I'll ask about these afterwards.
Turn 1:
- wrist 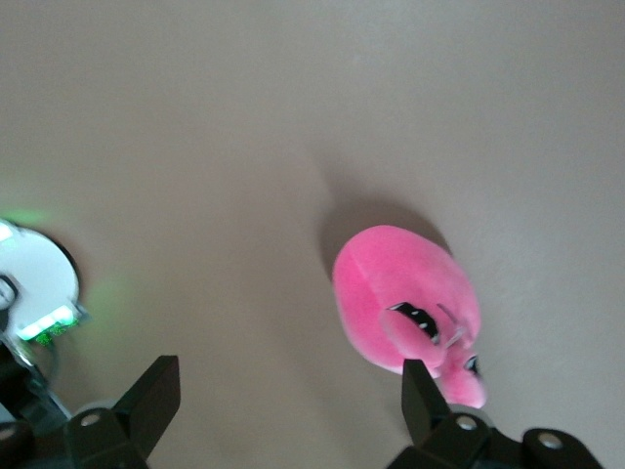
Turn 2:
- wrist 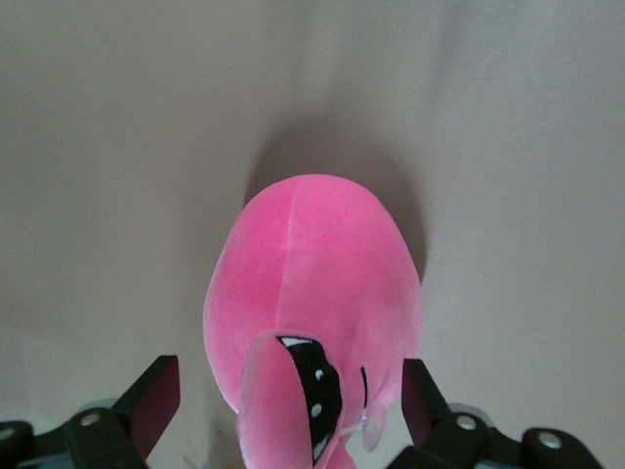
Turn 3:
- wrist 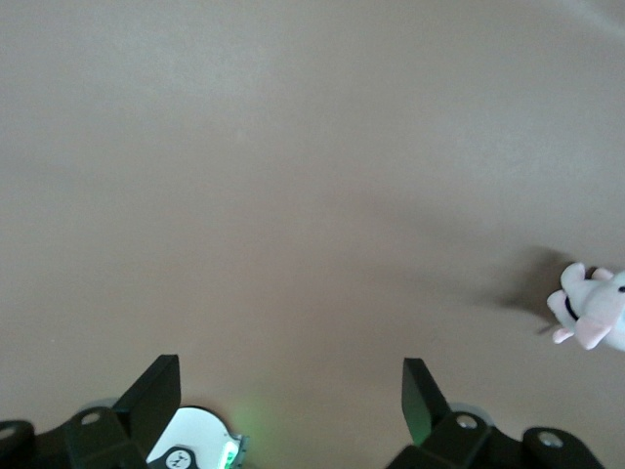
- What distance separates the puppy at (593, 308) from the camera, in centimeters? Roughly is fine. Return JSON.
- {"answer_cm": 52}
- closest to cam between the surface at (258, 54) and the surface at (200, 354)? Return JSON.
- {"answer": "surface at (258, 54)"}
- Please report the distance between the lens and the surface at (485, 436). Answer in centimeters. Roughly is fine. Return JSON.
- {"answer_cm": 10}
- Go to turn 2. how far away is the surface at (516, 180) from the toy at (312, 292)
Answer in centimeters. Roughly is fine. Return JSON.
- {"answer_cm": 15}
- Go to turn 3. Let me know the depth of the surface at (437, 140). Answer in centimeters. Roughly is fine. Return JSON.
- {"answer_cm": 56}
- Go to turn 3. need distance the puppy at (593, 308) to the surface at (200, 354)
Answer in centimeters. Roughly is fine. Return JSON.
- {"answer_cm": 62}
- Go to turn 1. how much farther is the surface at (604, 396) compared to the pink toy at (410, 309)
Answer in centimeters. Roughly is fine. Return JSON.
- {"answer_cm": 16}
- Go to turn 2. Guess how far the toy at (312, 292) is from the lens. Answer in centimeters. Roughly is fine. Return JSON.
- {"answer_cm": 16}
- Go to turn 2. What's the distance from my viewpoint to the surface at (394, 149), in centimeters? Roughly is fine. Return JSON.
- {"answer_cm": 24}
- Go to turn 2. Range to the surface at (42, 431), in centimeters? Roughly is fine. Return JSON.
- {"answer_cm": 52}
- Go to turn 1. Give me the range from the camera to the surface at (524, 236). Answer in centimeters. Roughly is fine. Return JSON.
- {"answer_cm": 42}
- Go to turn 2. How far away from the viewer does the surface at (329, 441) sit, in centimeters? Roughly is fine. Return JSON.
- {"answer_cm": 14}
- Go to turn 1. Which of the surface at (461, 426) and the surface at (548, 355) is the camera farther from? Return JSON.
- {"answer": "surface at (548, 355)"}
